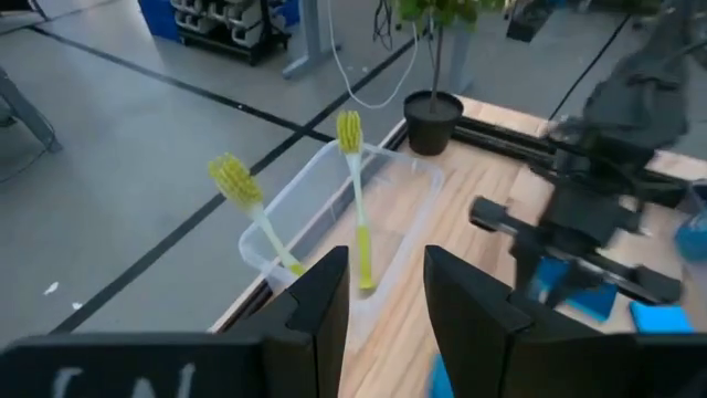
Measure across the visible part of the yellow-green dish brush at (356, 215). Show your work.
True size ≈ 25.9 cm
Endpoints: (347, 112), (363, 288)
Size in pixels = √((363 - 347)² + (288 - 112)²) = 177 px
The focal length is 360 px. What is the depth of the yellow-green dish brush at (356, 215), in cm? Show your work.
Depth = focal length × true size / size in pixels = 360 × 25.9 / 177 = 52.7 cm
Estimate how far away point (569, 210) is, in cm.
31.8
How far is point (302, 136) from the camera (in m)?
2.298
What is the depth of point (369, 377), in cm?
45.5
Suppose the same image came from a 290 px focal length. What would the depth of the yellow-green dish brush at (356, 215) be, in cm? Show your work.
Depth = focal length × true size / size in pixels = 290 × 25.9 / 177 = 42.4 cm
